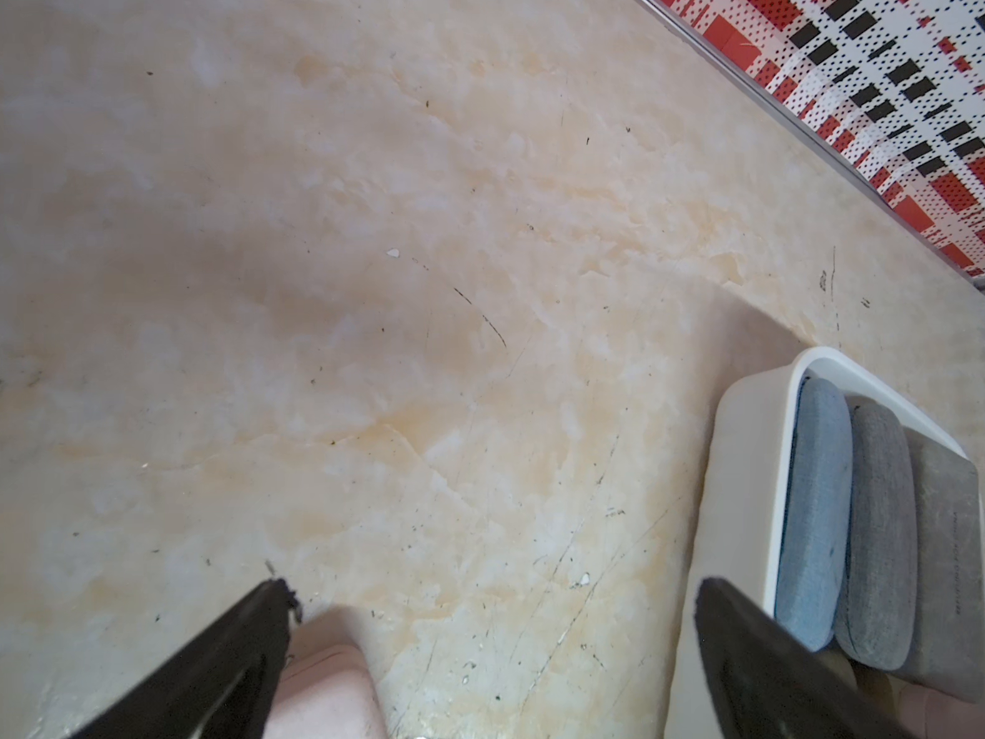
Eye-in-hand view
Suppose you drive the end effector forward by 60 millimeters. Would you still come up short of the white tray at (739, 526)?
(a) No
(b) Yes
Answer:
b
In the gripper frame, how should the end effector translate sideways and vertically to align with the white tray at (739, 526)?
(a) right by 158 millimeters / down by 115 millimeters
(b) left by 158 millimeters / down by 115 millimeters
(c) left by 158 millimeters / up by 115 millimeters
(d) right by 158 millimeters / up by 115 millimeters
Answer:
a
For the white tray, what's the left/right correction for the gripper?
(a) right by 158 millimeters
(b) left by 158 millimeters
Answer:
a
